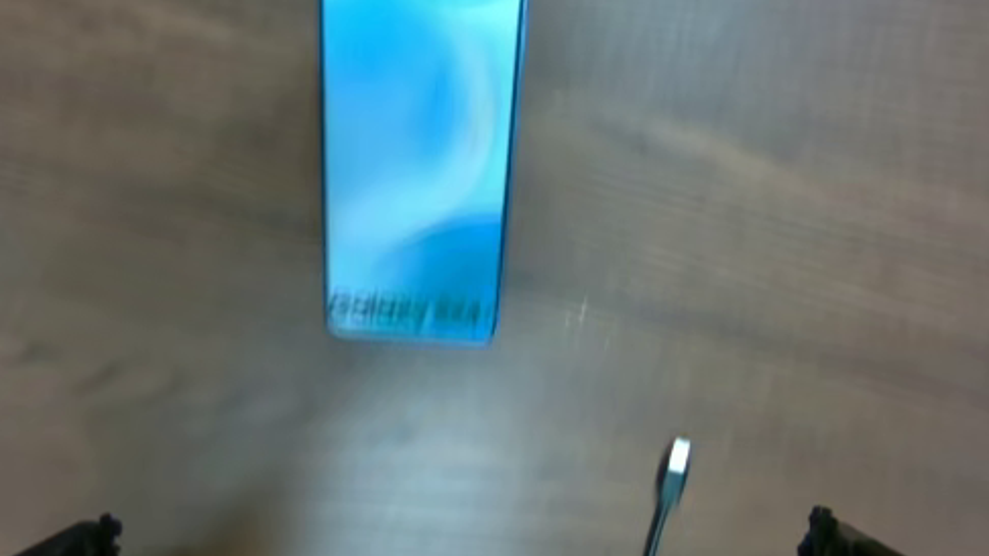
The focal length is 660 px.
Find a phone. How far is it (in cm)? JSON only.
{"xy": [420, 145], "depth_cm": 25.6}
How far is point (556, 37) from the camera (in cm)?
24.6
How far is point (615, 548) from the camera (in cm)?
33.7
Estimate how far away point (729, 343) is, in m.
0.289
